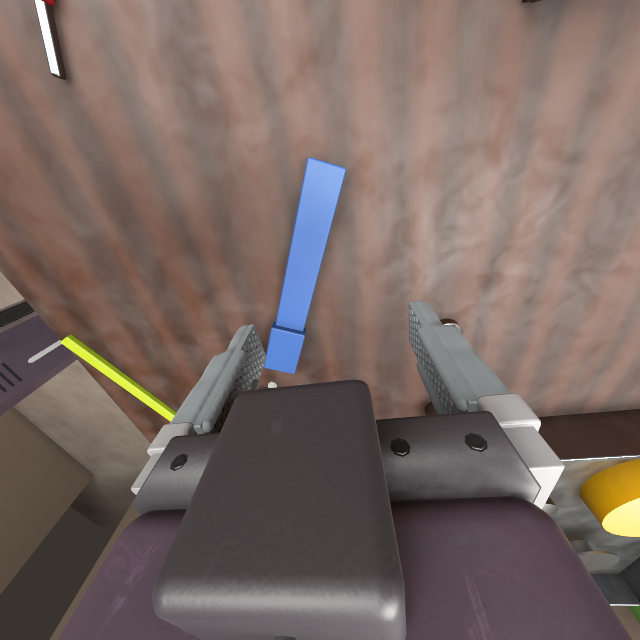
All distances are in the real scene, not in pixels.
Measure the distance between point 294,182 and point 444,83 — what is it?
12.5 cm

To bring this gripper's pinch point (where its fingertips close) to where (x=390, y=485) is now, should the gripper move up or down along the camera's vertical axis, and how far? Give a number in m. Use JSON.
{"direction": "down", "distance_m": 0.029}

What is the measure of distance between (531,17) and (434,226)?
0.130 metres

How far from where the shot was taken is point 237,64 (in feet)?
0.567

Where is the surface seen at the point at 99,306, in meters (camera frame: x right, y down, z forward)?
(-0.249, -0.015, 0.279)

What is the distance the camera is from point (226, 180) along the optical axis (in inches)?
8.26

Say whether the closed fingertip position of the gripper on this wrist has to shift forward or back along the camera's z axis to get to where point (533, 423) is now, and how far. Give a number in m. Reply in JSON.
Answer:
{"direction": "back", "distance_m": 0.088}

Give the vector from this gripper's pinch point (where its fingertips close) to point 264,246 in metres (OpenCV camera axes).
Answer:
(-0.061, -0.078, 0.079)

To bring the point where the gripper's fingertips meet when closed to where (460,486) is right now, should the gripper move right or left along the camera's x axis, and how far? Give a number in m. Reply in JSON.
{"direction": "right", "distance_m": 0.022}

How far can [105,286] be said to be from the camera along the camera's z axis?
266 millimetres

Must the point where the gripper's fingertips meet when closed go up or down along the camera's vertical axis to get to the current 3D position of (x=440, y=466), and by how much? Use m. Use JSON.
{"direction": "down", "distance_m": 0.026}

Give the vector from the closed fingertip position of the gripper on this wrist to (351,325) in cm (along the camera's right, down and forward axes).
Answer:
(2.8, -0.1, 12.1)

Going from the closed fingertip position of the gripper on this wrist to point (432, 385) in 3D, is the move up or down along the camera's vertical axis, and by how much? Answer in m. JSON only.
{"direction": "down", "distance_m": 0.023}

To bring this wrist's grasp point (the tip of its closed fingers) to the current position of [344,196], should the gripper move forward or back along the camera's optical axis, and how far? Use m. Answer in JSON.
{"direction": "forward", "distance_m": 0.055}

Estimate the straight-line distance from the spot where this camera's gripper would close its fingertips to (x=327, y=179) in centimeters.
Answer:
12.7

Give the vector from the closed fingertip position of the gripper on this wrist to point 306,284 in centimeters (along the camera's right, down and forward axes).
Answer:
(-2.1, -4.3, 8.8)

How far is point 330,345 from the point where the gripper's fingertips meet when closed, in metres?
0.138

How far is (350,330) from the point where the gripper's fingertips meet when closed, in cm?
12.8

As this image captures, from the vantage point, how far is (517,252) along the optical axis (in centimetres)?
23.1

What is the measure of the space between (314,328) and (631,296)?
324 millimetres
